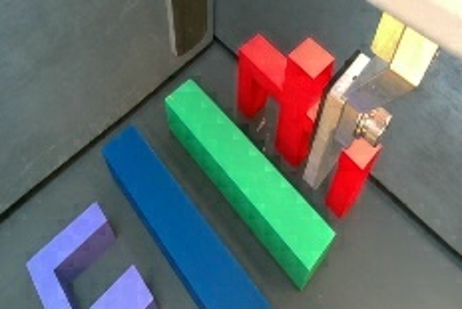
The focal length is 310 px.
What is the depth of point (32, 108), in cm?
31.9
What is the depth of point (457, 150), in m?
0.29
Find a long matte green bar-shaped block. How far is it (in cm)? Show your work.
Pixel: (287, 226)
Edges: (228, 197), (269, 163)
Apparent span = sqrt((269 - 228)**2 + (197 - 163)**2) = 53 px
True span ~ 4.9 cm
Distance from the camera = focal length * true span / apparent span = 310 * 4.9 / 53 = 28.7 cm
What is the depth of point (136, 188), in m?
0.29
